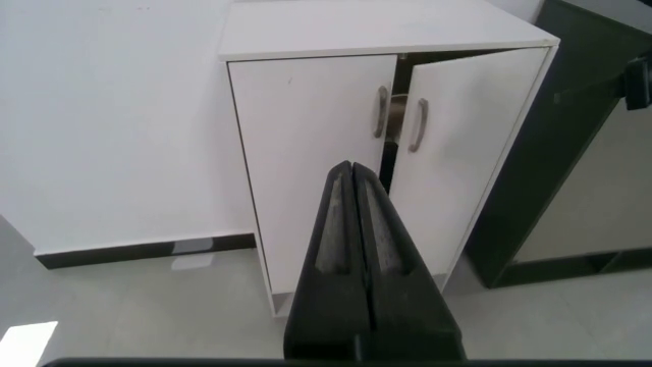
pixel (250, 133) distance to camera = 56.5cm.
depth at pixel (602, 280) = 116.8cm.
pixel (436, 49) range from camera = 51.8cm.
